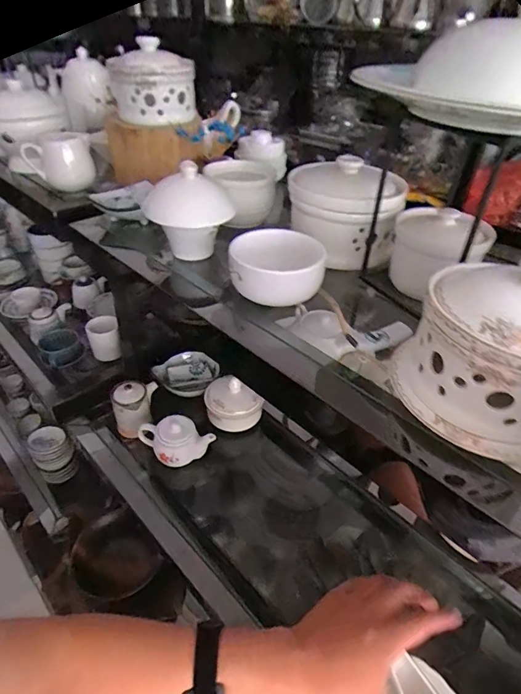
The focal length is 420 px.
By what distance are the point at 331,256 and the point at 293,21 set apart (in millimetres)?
1436

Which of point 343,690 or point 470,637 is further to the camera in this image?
point 470,637

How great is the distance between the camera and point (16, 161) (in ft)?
2.66

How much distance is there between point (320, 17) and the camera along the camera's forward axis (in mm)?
1557

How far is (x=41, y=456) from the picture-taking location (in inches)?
40.64

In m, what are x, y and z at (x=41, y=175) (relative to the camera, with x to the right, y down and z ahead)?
(-0.429, -0.337, 0.818)

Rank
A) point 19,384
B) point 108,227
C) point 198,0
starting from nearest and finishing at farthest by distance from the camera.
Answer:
point 108,227, point 19,384, point 198,0

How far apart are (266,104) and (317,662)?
183.4cm

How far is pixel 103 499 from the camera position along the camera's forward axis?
110.2cm

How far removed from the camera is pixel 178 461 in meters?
0.67

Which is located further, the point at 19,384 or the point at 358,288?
the point at 19,384

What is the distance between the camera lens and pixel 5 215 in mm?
1207

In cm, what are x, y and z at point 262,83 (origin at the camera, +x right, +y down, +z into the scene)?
(0.6, -102.1, 161.7)

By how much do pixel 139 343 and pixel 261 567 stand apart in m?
0.62

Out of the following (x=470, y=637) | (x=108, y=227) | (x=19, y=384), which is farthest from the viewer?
(x=19, y=384)

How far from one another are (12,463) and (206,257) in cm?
125.4

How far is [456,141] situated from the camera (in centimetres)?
148.2

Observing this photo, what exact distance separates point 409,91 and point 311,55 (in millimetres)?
1635

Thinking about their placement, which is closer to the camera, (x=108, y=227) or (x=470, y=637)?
(x=108, y=227)

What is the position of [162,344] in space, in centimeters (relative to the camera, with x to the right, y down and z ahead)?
(-21.9, -0.5, 93.3)

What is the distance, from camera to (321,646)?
0.38 m

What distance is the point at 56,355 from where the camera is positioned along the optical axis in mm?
864

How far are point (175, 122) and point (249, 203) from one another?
0.633 feet
